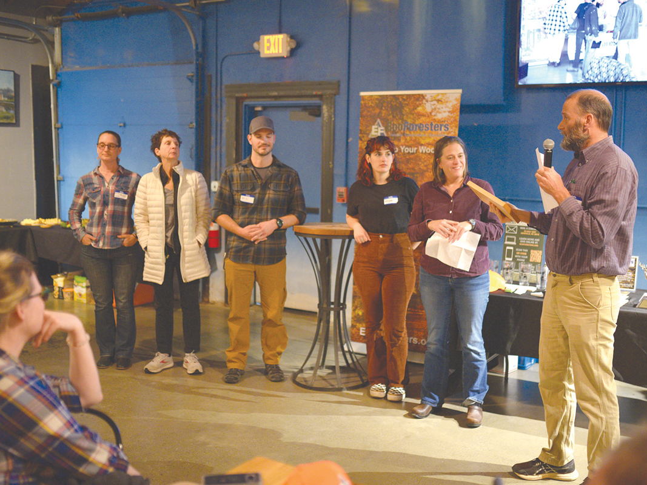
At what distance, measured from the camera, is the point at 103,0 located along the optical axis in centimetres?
703

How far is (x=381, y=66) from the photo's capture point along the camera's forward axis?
5.32m

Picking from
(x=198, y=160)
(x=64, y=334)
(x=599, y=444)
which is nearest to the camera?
(x=599, y=444)

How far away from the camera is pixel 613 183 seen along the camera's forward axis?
2.28m

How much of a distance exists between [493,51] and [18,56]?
594 cm

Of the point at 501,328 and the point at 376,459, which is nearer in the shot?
the point at 376,459

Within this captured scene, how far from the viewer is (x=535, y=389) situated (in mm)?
3968

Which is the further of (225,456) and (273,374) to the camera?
(273,374)

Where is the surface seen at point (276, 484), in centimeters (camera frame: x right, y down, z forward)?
(-10, 54, 129)

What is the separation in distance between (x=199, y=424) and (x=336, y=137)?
3.22 metres

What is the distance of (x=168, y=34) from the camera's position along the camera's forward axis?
21.5ft

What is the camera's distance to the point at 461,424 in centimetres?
335

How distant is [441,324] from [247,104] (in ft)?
12.3

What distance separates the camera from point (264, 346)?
13.6 ft

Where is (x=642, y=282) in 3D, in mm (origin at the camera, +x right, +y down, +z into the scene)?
(2248, 280, 4029)

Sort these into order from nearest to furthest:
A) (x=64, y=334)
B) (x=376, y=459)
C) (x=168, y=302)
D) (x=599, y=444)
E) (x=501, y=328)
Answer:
(x=599, y=444)
(x=376, y=459)
(x=501, y=328)
(x=168, y=302)
(x=64, y=334)

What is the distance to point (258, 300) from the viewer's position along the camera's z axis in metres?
6.43

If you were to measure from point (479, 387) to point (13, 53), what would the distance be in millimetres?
6922

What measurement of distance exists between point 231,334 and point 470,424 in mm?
1713

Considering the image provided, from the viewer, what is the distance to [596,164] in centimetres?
236

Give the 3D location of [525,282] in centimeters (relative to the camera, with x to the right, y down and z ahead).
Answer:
(135, 27, 383)

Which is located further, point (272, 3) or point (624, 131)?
point (272, 3)

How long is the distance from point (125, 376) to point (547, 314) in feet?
9.63
